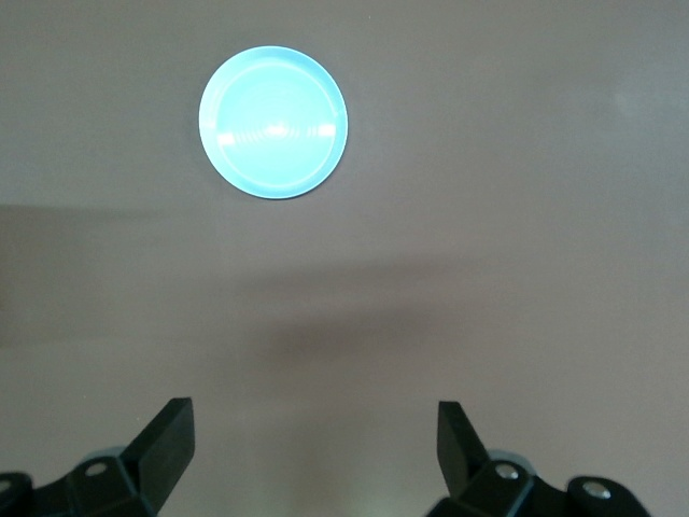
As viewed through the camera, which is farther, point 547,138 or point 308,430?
point 308,430

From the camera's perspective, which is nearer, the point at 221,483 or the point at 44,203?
the point at 44,203

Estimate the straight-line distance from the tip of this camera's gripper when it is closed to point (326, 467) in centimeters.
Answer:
52.9

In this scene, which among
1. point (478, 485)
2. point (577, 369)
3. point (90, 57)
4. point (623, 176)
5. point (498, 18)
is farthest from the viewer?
point (577, 369)

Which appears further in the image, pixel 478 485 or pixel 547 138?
pixel 547 138

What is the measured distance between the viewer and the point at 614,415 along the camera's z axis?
0.653m

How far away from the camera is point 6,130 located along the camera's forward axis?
51.0 cm

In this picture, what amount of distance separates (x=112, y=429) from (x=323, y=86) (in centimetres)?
55.5

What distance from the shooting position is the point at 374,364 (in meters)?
0.604

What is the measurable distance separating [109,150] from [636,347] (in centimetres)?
80.5

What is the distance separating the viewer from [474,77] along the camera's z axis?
0.547m

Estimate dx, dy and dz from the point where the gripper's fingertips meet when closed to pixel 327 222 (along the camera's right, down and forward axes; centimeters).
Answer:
(-1.5, -11.1, 40.0)

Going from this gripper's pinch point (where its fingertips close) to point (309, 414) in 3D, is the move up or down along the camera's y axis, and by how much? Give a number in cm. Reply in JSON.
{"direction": "down", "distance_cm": 16.5}

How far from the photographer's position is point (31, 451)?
58.2cm

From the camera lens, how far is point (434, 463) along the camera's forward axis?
2.104 ft

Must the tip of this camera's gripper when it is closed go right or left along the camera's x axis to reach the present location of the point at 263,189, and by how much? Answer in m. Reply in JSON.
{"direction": "left", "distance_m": 0.098}

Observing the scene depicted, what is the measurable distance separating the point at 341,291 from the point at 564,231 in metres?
0.331

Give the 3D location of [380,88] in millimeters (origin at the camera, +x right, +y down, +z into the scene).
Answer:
(43, -223, 540)

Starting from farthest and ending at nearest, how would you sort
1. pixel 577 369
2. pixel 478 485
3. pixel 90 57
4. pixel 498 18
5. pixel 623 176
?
1. pixel 577 369
2. pixel 623 176
3. pixel 498 18
4. pixel 90 57
5. pixel 478 485

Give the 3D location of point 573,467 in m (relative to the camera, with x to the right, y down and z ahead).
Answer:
(0.364, 0.334, 0.664)

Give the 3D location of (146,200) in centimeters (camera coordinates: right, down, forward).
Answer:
(-26.0, -7.7, 53.9)

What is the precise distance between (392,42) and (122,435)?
65.4 cm

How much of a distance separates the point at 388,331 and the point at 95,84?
1.627ft

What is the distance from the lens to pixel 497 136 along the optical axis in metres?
0.563

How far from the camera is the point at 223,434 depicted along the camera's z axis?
60.2 centimetres

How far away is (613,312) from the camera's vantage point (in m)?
0.623

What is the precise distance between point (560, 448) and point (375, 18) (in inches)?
27.16
